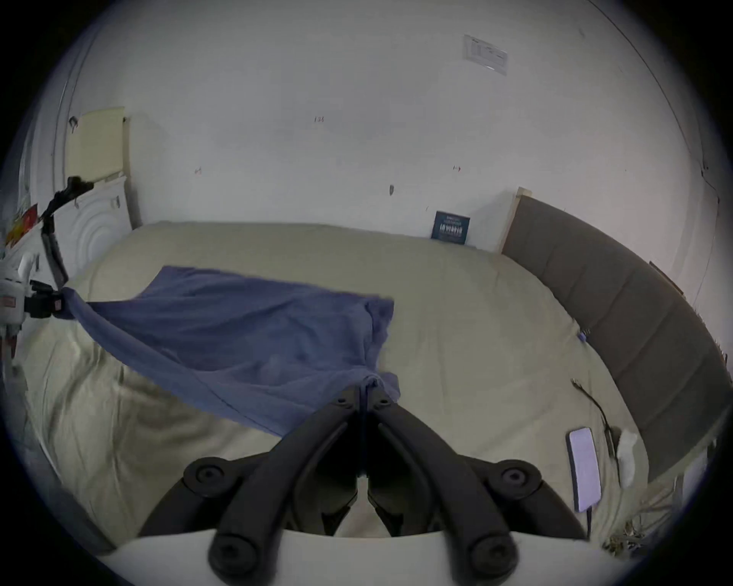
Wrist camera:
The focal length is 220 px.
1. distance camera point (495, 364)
around 344 mm
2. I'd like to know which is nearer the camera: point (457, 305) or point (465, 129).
point (457, 305)
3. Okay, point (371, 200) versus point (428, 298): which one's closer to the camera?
point (428, 298)
